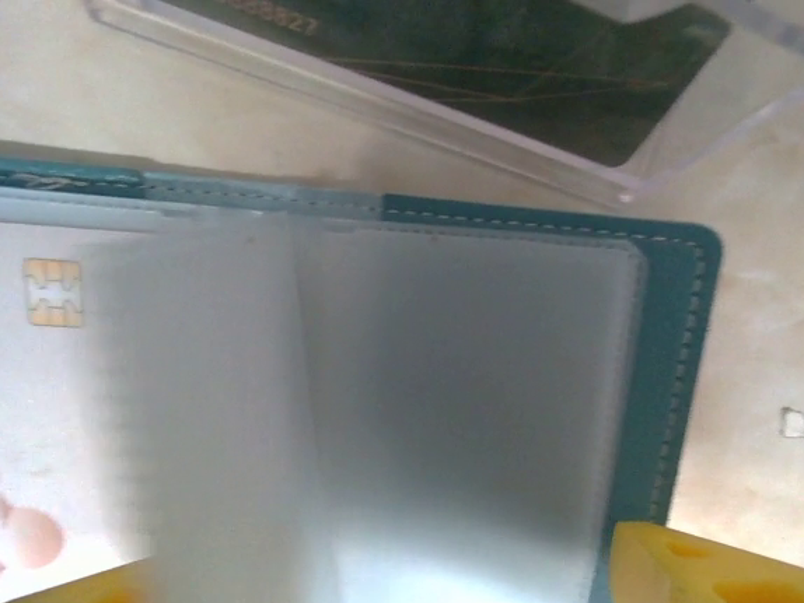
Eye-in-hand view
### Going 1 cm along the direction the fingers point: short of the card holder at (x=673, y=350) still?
yep

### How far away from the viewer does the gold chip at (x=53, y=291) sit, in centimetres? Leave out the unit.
9.2

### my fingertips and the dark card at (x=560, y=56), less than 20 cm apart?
yep

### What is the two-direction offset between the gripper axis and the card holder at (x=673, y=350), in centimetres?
right 4.2, up 2.5

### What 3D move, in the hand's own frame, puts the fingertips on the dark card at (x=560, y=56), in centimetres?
right 2.0, up 7.6, forward 4.3

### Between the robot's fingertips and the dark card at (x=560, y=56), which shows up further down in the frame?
the robot's fingertips

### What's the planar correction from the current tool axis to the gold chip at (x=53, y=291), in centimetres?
left 6.7, up 4.0

